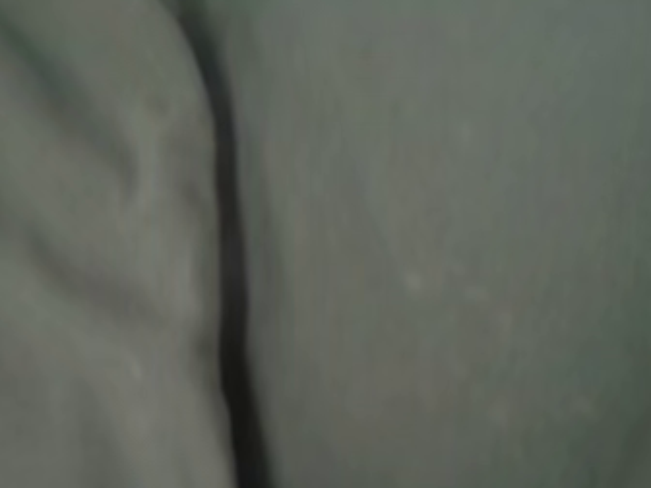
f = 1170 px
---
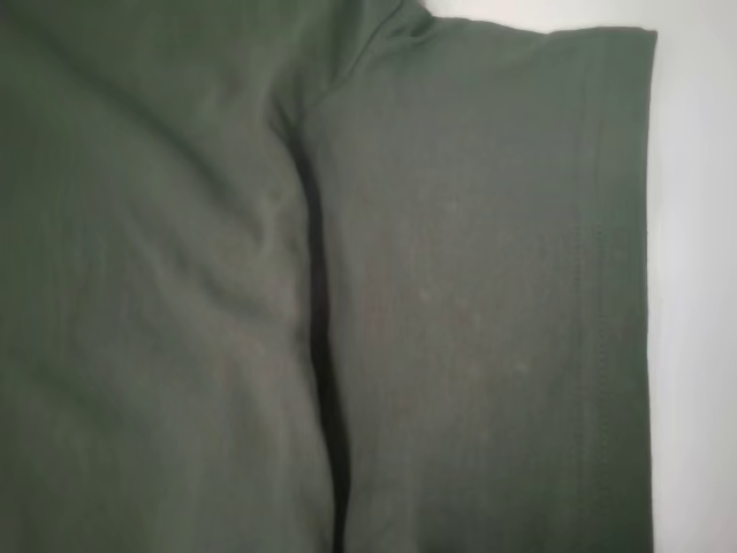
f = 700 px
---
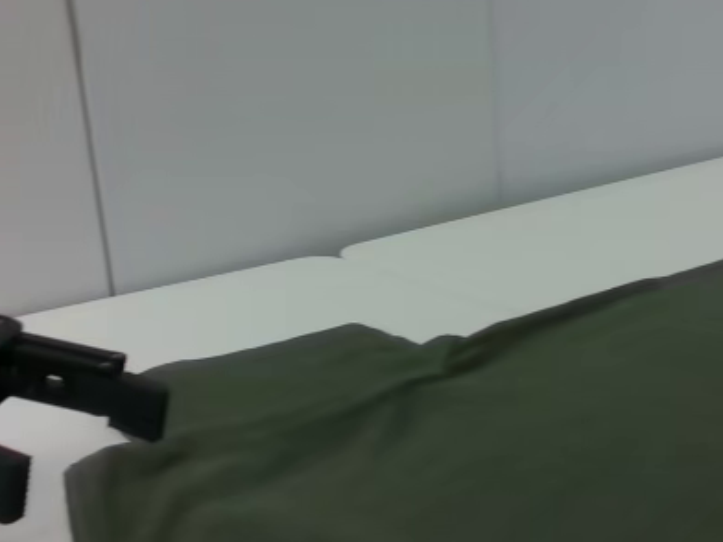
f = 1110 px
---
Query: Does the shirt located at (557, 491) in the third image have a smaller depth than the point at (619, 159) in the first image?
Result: No
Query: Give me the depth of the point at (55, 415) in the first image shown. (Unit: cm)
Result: 23.2
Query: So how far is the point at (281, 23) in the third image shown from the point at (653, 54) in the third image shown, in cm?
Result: 41.9
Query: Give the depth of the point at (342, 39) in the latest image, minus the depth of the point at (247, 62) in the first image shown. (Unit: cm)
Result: 67.3
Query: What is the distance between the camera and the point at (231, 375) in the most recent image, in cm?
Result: 65.0
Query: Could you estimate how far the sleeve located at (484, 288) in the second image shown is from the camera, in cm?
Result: 22.3
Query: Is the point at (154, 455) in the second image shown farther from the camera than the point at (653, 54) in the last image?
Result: No
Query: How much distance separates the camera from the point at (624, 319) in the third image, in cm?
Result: 68.0
